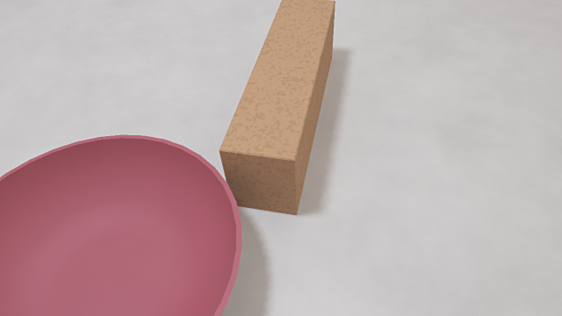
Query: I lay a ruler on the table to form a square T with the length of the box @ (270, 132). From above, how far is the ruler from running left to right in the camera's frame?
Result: 15 degrees
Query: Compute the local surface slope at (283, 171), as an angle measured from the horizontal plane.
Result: 90 degrees
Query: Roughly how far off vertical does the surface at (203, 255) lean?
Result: 54 degrees
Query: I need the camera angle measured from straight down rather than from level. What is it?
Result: 41 degrees
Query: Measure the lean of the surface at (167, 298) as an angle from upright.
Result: 86 degrees
